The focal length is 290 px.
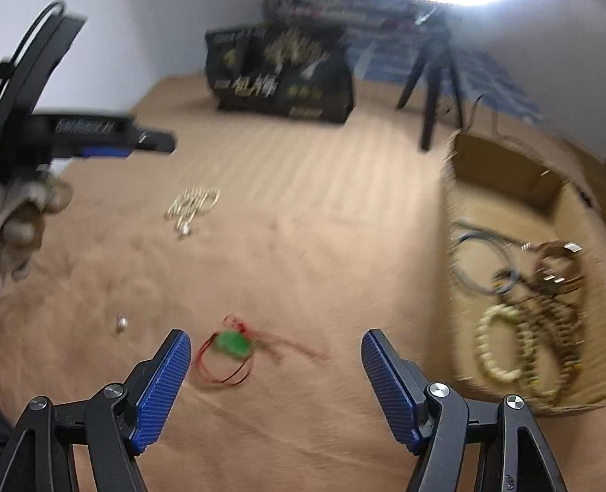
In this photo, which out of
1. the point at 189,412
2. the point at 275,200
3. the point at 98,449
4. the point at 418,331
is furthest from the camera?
the point at 275,200

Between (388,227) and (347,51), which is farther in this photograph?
(347,51)

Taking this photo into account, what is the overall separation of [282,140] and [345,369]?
295 millimetres

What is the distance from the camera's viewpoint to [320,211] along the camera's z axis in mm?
275

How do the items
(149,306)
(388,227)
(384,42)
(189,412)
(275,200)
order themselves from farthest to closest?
(384,42), (275,200), (388,227), (149,306), (189,412)

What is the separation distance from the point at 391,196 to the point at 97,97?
59.3 cm

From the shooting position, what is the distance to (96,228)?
0.931 ft

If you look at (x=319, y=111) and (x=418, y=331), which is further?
(x=319, y=111)

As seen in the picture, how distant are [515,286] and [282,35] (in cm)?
41.1

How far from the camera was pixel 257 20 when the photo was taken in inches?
33.82

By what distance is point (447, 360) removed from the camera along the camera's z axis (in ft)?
0.438

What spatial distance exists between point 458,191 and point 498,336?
165 millimetres

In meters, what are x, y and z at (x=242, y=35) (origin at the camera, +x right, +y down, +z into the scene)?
(-0.082, -0.321, 0.338)

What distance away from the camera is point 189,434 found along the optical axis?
155 mm

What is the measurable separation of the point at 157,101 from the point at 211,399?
601 millimetres

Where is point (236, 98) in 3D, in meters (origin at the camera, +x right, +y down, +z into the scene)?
(-0.103, -0.243, 0.413)

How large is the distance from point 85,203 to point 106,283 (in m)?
0.171

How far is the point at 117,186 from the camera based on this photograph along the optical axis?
0.330 metres

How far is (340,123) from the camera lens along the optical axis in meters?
0.387

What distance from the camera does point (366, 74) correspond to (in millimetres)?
573

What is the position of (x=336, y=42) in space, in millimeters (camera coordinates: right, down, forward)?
(51, -269, 305)

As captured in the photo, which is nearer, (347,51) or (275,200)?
(275,200)

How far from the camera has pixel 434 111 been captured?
327 mm
